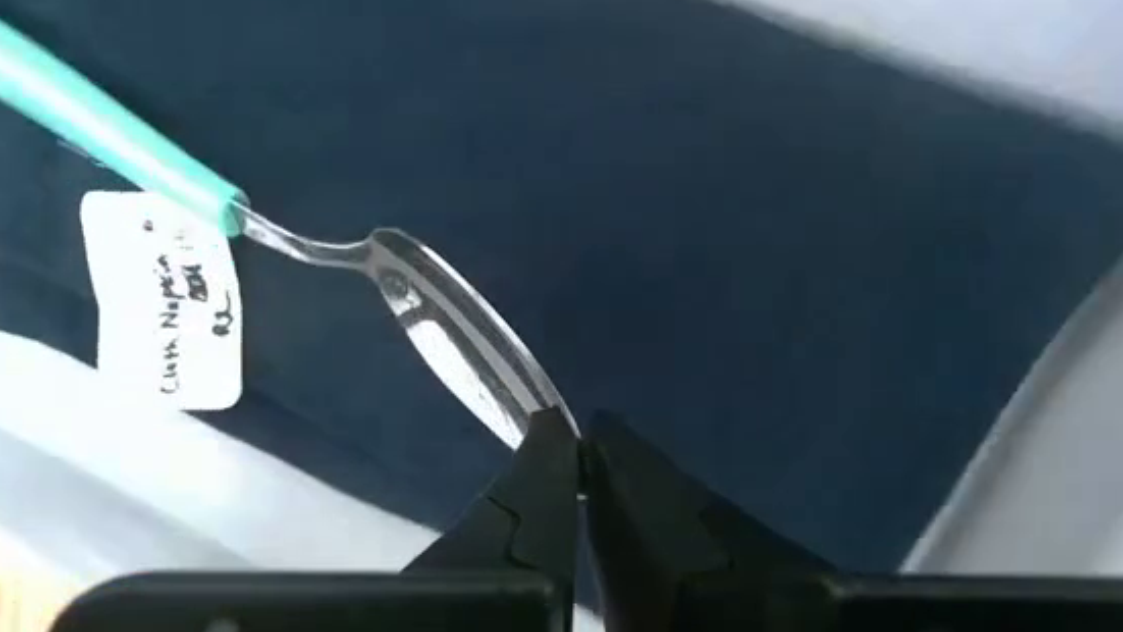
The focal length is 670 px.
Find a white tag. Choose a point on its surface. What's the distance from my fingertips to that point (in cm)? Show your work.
Where the fingertips would meet: pixel (579, 434), depth ≈ 10.9 cm
White tag: pixel (166, 280), depth ≈ 15.7 cm
Forward = object depth - fingertip depth = 15.7 - 10.9 = 4.8 cm
Right of the fingertips ≈ -9.4 cm
Down from the fingertips ≈ -2.8 cm
Straight-line distance = sqrt(forward^2 + right^2 + down^2) = sqrt(4.8^2 + (-9.4)^2 + (-2.8)^2) = 10.9 cm
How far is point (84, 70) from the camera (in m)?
0.154
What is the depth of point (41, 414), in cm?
18.7
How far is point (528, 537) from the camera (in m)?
0.065
